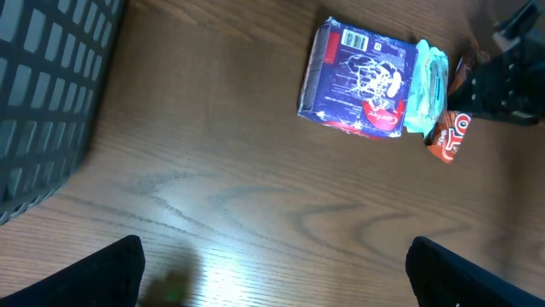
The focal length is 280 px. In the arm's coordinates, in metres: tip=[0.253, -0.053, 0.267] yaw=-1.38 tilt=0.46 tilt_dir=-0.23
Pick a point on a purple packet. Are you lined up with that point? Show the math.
Purple packet: pixel (356, 84)
Spot straight below the gripper: (231, 171)
Offset right in the image: about 0.144 m
Offset up in the image: about 0.110 m
Image right, in the arm's axes = (cos(yaw), sin(yaw)) = (cos(-1.38), sin(-1.38)) = (0.190, -0.982)
Image up, in the arm's axes = (-sin(yaw), cos(yaw)) = (0.982, 0.190)
Move = offset right * image right + offset up * image up = 0.144 * (0.190, -0.982) + 0.110 * (0.982, 0.190) = (0.135, -0.121) m
Goal = tip + move = (0.253, -0.053) + (0.135, -0.121) = (0.388, -0.174) m
Length of the move = sqrt(0.135^2 + (-0.121)^2) = 0.181 m
Lined up (within 0.02 m)? 0.181 >= 0.02, so no
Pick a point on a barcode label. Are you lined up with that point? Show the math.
Barcode label: pixel (354, 39)
Spot straight below the gripper: (231, 171)
Offset right in the image: about 0.140 m
Offset up in the image: about 0.162 m
Image right, in the arm's axes = (cos(yaw), sin(yaw)) = (cos(-1.38), sin(-1.38)) = (0.190, -0.982)
Image up, in the arm's axes = (-sin(yaw), cos(yaw)) = (0.982, 0.190)
Move = offset right * image right + offset up * image up = 0.140 * (0.190, -0.982) + 0.162 * (0.982, 0.190) = (0.186, -0.107) m
Goal = tip + move = (0.253, -0.053) + (0.186, -0.107) = (0.439, -0.160) m
Length of the move = sqrt(0.186^2 + (-0.107)^2) = 0.215 m
Lined up (within 0.02 m)? 0.215 >= 0.02, so no
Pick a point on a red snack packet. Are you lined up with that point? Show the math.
Red snack packet: pixel (444, 141)
Spot straight below the gripper: (231, 171)
Offset right in the image: about 0.303 m
Offset up in the image: about 0.043 m
Image right, in the arm's axes = (cos(yaw), sin(yaw)) = (cos(-1.38), sin(-1.38)) = (0.190, -0.982)
Image up, in the arm's axes = (-sin(yaw), cos(yaw)) = (0.982, 0.190)
Move = offset right * image right + offset up * image up = 0.303 * (0.190, -0.982) + 0.043 * (0.982, 0.190) = (0.100, -0.289) m
Goal = tip + move = (0.253, -0.053) + (0.100, -0.289) = (0.353, -0.342) m
Length of the move = sqrt(0.100^2 + (-0.289)^2) = 0.306 m
Lined up (within 0.02 m)? 0.306 >= 0.02, so no
